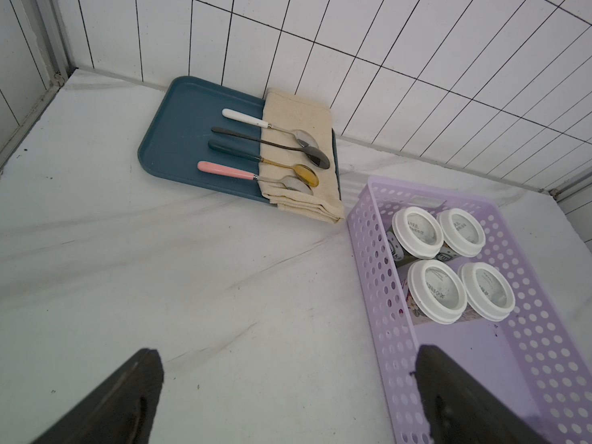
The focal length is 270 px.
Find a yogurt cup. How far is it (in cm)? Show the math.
Pixel: (464, 235)
Opposite edges: (460, 256), (462, 209)
Apparent size = sqrt((462 - 460)^2 + (256 - 209)^2) = 47 px
Real size: about 7.0 cm
Distance from the camera = focal length * real size / apparent size = 270 * 7.0 / 47 = 40.2 cm
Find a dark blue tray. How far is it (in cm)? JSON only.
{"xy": [175, 144], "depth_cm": 41.0}
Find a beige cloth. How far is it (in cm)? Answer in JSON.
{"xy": [292, 113], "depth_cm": 50.5}
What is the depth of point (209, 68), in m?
0.477
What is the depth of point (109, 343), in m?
0.258
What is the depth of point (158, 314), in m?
0.284
